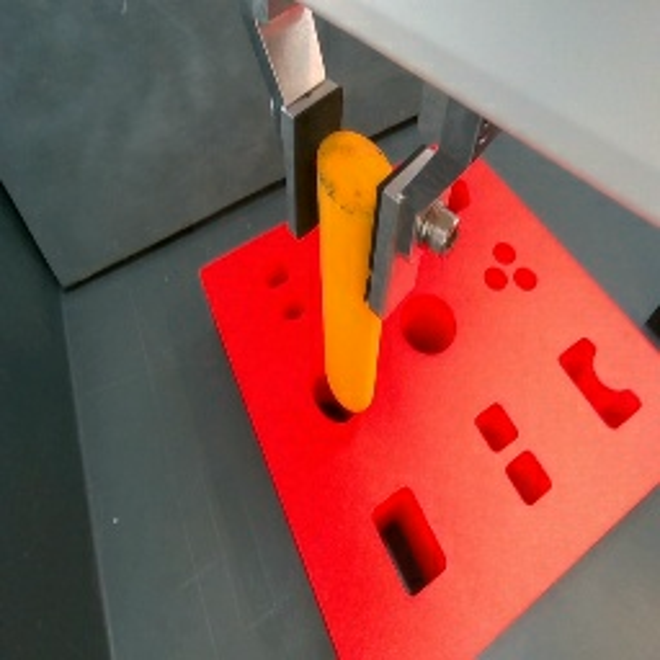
Now find how far the spot at pixel (429, 617) is from the spot at pixel (207, 76). Report lengths in meters.
0.347
Could you check if the spot at pixel (266, 418) is closer to the camera than 0.1 metres?
no
Determine the distance from the spot at pixel (148, 617) to the spot at pixel (266, 418). Report lengths in meters.
0.112
Compute the depth of the spot at pixel (207, 76) in camera coordinates. Report lengths in meters.
0.349
The spot at pixel (429, 617) or the spot at pixel (148, 617): which one is farther away from the camera?
spot at pixel (148, 617)
